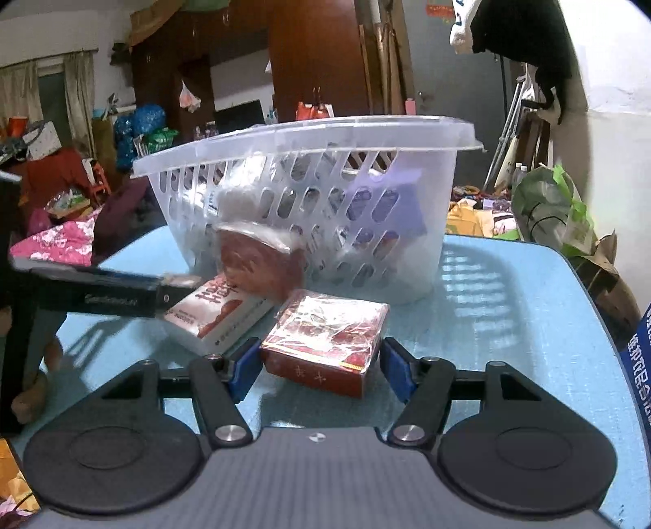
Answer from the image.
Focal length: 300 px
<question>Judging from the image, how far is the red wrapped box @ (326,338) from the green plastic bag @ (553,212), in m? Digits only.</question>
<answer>0.85</answer>
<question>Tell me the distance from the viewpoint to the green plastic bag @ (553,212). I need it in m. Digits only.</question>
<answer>0.65</answer>
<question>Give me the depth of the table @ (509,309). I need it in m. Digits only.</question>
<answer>0.19</answer>
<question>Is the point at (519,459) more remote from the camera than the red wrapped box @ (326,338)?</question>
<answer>no</answer>
